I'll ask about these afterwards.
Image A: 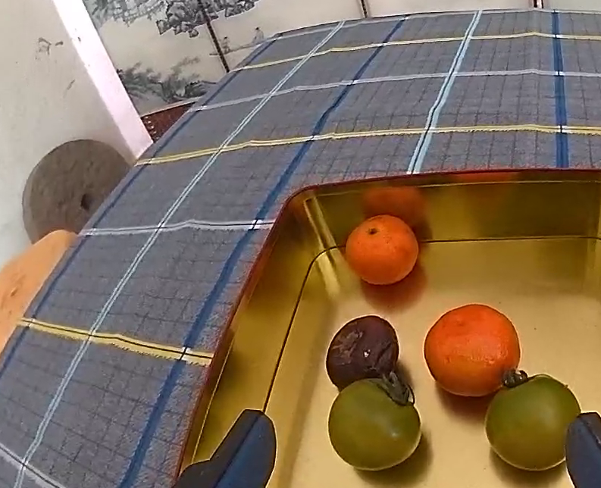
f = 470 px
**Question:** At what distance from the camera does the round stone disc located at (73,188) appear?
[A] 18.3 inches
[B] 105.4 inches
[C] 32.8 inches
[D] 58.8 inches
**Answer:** D

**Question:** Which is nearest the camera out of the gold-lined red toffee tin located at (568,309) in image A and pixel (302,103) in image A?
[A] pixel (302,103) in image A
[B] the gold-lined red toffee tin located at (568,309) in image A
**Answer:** B

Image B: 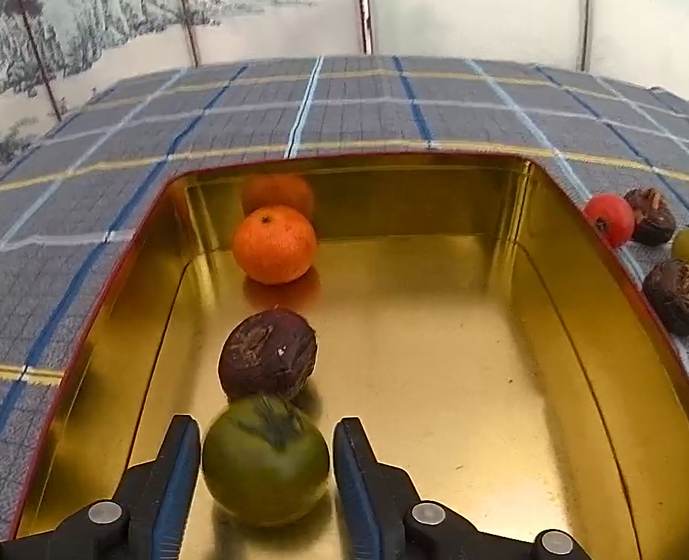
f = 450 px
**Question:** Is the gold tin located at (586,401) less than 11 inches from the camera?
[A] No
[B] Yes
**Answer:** B

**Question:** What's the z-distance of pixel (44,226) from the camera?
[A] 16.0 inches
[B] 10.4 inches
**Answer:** B

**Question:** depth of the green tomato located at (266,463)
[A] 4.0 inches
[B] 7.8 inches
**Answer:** A

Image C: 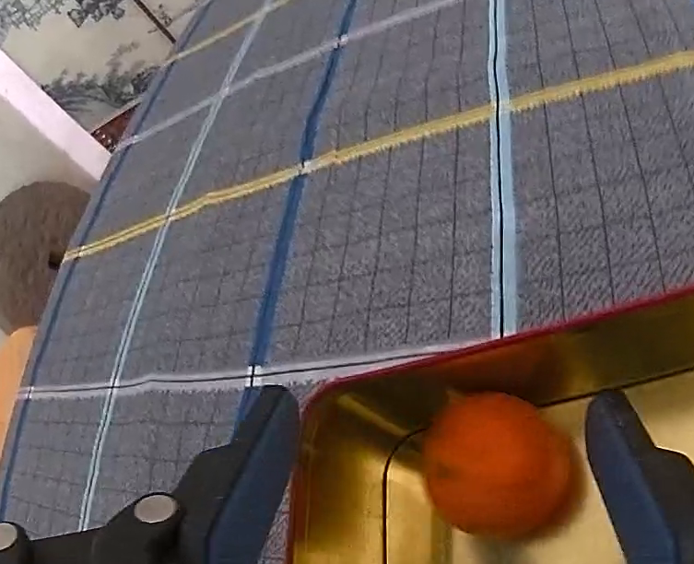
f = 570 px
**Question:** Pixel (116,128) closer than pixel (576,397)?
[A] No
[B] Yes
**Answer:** A

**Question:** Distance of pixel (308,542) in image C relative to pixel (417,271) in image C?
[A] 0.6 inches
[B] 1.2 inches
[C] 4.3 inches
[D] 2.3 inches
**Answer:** C

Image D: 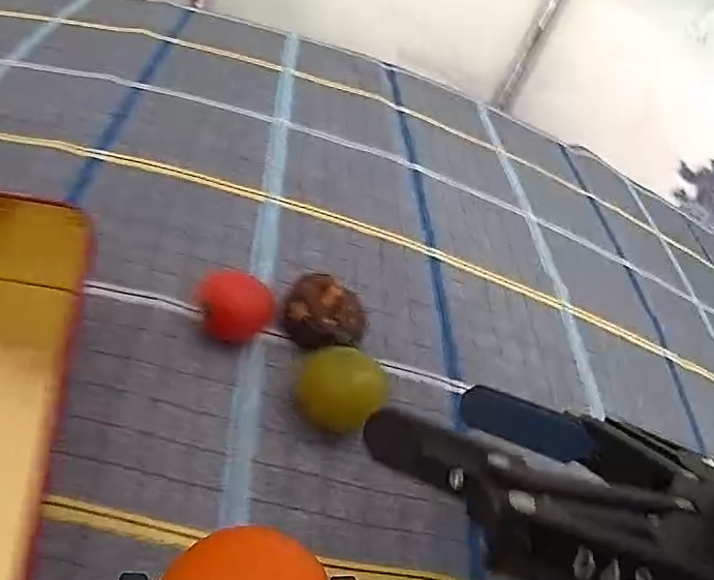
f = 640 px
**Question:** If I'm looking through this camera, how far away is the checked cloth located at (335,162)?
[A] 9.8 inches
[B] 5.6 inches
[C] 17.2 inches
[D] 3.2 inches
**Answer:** C

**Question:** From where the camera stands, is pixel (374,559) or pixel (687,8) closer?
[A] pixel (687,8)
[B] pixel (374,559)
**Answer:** B

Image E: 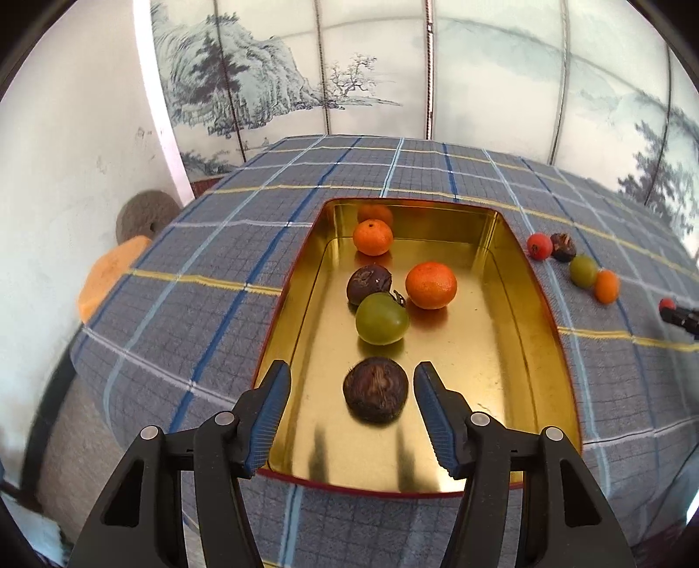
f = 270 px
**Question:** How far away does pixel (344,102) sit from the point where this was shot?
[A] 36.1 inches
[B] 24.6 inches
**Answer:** A

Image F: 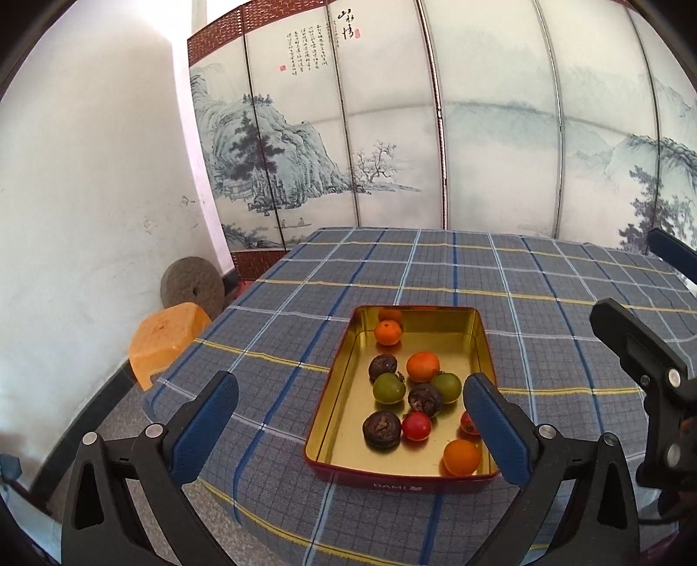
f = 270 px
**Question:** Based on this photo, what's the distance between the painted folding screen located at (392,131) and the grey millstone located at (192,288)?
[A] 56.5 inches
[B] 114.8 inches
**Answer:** A

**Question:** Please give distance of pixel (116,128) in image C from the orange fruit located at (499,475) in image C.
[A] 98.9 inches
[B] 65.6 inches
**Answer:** B

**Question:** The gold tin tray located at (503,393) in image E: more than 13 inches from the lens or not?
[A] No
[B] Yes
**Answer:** A

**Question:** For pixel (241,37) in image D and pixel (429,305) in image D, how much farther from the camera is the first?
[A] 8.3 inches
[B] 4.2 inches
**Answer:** A

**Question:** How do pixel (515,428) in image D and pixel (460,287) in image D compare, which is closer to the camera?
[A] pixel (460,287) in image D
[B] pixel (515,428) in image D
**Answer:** B

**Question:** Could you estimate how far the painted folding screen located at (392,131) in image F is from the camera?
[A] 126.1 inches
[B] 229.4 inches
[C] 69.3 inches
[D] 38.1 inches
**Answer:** D

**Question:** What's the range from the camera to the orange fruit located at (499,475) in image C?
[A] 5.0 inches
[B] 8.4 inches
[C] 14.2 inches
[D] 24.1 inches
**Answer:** A

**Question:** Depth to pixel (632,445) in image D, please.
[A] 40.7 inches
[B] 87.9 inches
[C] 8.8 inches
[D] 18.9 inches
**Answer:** C

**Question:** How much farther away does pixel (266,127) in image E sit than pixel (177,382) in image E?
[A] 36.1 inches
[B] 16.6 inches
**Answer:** A

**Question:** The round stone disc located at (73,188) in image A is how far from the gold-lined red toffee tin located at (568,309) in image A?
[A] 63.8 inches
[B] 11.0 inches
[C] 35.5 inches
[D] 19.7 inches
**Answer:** A

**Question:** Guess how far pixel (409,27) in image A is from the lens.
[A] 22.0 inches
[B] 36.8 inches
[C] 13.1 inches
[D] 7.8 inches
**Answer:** A

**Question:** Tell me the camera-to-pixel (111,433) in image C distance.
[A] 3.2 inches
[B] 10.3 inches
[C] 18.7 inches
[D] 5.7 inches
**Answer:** B

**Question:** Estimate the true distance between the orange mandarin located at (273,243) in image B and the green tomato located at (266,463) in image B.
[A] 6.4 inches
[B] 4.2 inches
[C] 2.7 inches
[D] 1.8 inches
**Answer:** B

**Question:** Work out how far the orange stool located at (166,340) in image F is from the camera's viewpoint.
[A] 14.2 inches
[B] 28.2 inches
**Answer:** B

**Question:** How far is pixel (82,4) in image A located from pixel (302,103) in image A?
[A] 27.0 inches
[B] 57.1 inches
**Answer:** B

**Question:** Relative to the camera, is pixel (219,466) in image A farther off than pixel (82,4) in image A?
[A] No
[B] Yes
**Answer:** A

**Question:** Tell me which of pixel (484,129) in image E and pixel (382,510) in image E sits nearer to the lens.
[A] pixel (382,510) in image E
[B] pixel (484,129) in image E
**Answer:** A

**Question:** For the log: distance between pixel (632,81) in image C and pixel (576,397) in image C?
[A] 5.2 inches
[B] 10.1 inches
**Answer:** A

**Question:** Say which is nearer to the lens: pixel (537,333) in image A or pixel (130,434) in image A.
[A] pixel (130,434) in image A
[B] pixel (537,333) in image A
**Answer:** B

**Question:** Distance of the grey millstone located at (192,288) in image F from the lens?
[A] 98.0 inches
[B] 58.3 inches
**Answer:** B

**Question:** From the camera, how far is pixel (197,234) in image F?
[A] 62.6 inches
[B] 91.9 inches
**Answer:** A

